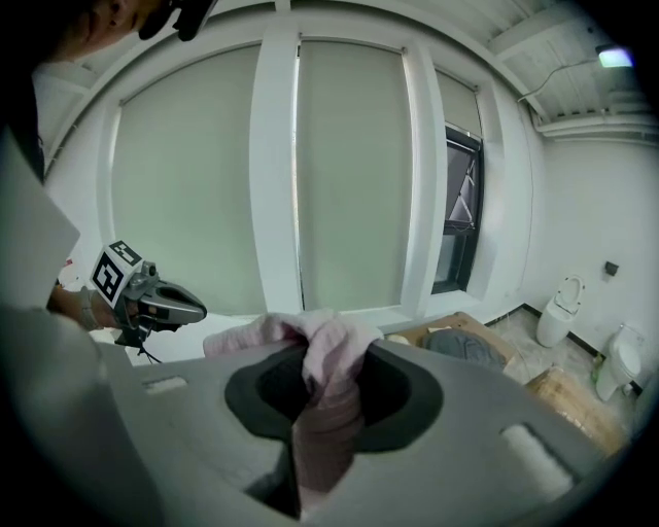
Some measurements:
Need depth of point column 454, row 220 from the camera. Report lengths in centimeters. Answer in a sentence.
Measured from the camera, point column 454, row 220 is 126.5 cm away.
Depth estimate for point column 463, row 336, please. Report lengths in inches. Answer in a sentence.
In camera coordinates, point column 463, row 336 has a depth of 25.6 in.
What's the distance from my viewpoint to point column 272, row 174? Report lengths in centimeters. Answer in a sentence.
From where the picture was taken, point column 272, row 174 is about 73.0 cm away.
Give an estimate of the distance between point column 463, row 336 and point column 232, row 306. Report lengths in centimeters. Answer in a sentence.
The actual distance between point column 463, row 336 and point column 232, row 306 is close to 156.5 cm.
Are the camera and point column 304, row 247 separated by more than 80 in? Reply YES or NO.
NO
